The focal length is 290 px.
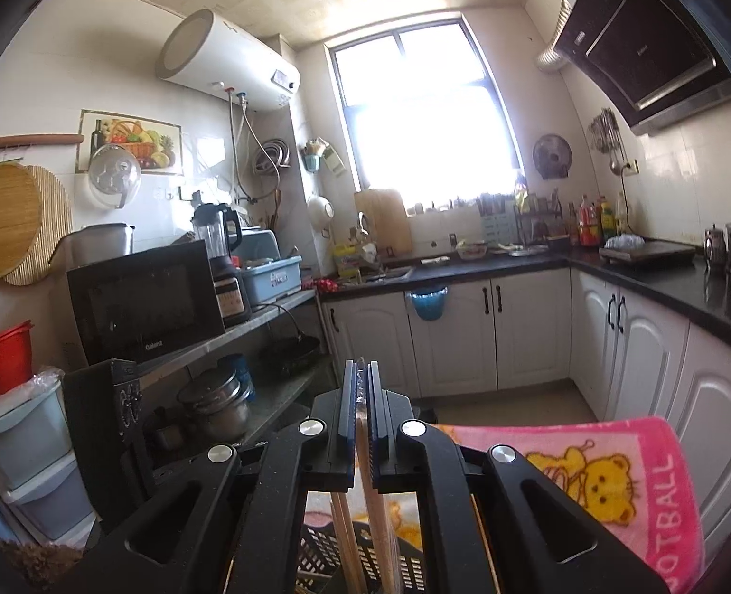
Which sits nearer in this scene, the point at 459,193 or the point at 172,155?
the point at 172,155

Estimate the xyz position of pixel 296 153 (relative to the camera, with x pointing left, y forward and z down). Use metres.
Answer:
(0.423, 1.623, -0.892)

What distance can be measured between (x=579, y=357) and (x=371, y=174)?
5.623 ft

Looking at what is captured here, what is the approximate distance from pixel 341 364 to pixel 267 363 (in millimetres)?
420

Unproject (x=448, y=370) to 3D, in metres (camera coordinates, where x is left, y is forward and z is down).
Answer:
(-0.420, 1.404, 0.371)

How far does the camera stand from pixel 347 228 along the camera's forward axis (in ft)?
6.27

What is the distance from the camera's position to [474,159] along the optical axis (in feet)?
5.53

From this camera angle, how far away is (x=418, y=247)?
73.45 inches

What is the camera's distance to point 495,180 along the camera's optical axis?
1.66m

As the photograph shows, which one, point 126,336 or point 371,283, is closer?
point 126,336

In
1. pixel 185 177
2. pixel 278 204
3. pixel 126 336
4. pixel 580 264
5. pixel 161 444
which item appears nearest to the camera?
pixel 126 336

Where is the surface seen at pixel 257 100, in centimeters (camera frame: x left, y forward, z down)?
(63.5, 135.6, -117.0)

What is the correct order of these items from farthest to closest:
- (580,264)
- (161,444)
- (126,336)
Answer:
(580,264) > (161,444) > (126,336)

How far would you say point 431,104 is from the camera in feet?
5.55

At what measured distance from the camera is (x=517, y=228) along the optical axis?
1611 mm

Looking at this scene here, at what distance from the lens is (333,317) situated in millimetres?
1499

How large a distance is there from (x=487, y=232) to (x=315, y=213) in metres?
1.07

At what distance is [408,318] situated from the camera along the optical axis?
1.39 meters

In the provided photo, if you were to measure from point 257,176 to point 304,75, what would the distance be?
1031mm

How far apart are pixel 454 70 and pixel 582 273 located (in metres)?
1.68

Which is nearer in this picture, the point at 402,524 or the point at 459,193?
the point at 402,524

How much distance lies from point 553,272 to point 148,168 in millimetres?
1875

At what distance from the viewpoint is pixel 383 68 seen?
5.663ft
